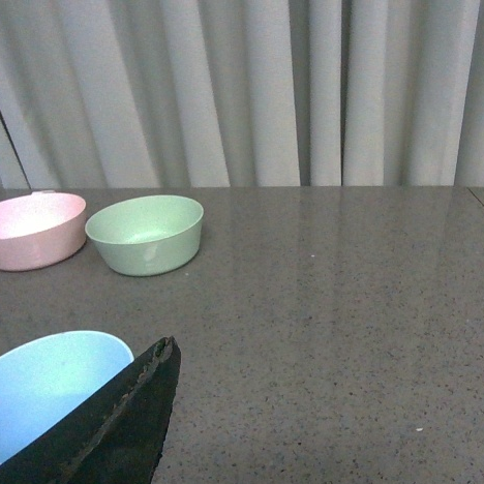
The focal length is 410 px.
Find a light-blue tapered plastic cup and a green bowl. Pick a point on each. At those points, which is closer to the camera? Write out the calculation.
Light-blue tapered plastic cup: at (36, 383), depth: about 21.8 cm
Green bowl: at (130, 235), depth: about 46.8 cm
Compare the depths: 21.8 < 46.8
Closer to the camera: light-blue tapered plastic cup
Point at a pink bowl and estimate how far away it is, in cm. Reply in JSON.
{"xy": [50, 216], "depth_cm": 48.0}
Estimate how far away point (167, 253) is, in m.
0.40
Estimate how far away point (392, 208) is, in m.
0.55
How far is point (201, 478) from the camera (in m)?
0.23
